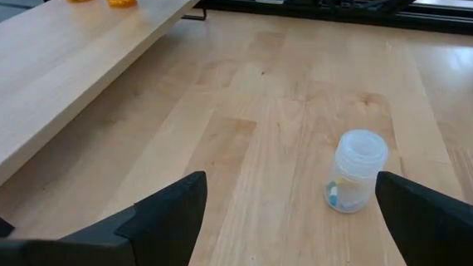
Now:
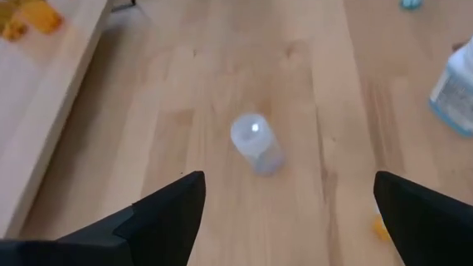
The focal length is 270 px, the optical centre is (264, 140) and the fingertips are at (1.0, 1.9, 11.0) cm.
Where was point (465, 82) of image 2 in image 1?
out of view
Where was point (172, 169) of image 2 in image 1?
[220, 176]
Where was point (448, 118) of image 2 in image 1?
out of view
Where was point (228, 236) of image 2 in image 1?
out of view
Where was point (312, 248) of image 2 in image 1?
out of view
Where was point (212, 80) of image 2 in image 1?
[280, 101]
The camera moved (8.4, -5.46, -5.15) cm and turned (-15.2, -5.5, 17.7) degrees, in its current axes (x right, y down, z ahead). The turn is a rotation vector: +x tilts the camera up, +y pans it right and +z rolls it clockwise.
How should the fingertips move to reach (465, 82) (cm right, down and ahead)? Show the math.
Same point in image 1: out of view, so can't triangulate
Depth ≈ 19.0 cm
Right of the camera ≈ 14.3 cm
Down from the camera ≈ -4.1 cm
From the fingertips = (right, down, depth) − fingertips = (14.3, -4.1, 19.0) − (1.0, 1.9, 11.0) = (13.3, -6.0, 8.0) cm
Between the fingers? no
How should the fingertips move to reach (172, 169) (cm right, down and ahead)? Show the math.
Same point in image 1: (220, 176)
Lens distortion: small
Without the rotation = (220, 176) rotated by (15.2, 5.5, -17.7) degrees = (248, 113)
Parallax in x = 248 − 172 = 76 px
Pixels from centre = 248 − 264 = -16 px
Depth = (focal length × move right − pixels from centre × move ahead) ÷ parallax = (270 × 8.4 − (-16) × (-5.15)) ÷ 76 = (2268 − 82.4) ÷ 76 = 2185.6 ÷ 76 = 28.8 cm
Right of the camera = (x − centre x) × depth ÷ focal length = (172 − 264) × 28.8 ÷ 270 = -9.8 cm
Down from the camera = (y − centre y) × depth ÷ focal length = (169 − 140) × 28.8 ÷ 270 = 3.1 cm
From the fingertips = (right, down, depth) − fingertips = (-9.8, 3.1, 28.8) − (1.0, 1.9, 11.0) = (-10.8, 1.2, 17.8) cm
Between the fingers? no
